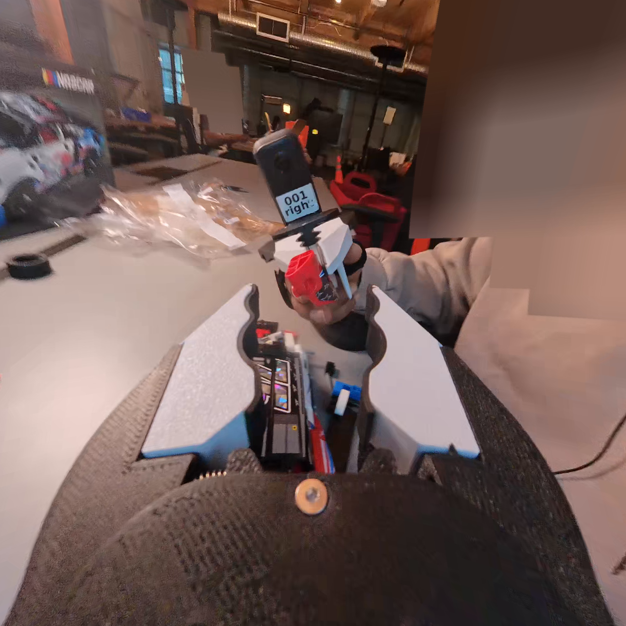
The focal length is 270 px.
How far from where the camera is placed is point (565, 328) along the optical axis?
214 mm

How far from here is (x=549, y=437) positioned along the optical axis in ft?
0.664

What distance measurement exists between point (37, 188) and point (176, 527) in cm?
65.6

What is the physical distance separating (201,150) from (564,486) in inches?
124.44

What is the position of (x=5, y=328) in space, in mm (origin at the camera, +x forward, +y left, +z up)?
(289, 329, -17)

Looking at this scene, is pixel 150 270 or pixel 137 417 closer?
pixel 137 417

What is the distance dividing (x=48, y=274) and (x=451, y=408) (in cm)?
52.3

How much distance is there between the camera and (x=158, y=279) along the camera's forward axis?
42.8 cm

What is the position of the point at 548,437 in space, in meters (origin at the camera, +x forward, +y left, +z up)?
(0.203, -0.178, -0.093)

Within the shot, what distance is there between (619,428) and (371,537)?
220 millimetres

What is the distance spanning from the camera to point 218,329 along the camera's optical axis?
9.9 cm

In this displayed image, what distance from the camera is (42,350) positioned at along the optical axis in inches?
10.82

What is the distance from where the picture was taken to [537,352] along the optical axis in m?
0.231

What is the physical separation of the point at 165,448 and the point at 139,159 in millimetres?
1089

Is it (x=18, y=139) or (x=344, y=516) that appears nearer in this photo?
(x=344, y=516)

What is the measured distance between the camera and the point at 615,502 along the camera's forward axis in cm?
15.8

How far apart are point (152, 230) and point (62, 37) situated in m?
4.226

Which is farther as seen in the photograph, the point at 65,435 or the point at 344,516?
the point at 65,435

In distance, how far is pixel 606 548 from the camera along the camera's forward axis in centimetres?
15.6

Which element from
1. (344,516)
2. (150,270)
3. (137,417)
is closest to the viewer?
(344,516)

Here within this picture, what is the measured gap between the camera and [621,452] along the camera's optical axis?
16.3 centimetres

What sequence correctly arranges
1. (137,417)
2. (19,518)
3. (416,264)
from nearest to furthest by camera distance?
(137,417)
(19,518)
(416,264)

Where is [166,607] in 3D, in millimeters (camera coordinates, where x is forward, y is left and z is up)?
(38, 21, -42)
